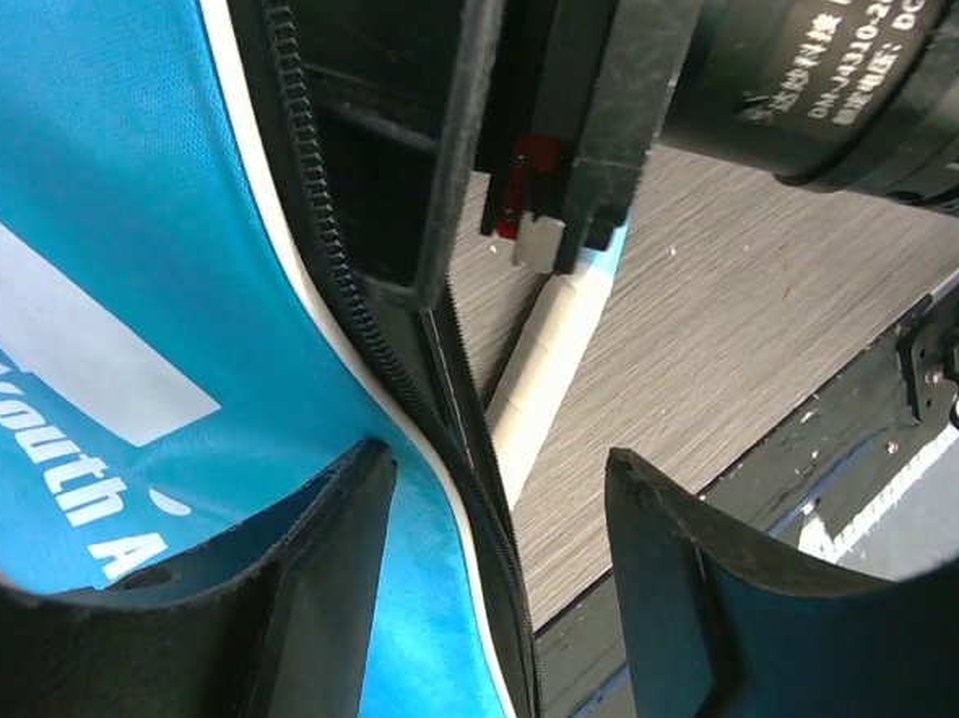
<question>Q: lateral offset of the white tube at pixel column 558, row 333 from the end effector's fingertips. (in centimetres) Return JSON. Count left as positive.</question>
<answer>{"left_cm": -2.3}</answer>
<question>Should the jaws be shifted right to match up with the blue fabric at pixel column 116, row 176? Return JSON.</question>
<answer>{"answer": false}</answer>
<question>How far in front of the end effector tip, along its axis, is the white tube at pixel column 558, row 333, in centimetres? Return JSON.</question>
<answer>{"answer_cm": 9.1}</answer>
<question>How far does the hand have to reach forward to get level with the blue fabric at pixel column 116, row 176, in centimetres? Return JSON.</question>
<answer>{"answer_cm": 1.1}</answer>
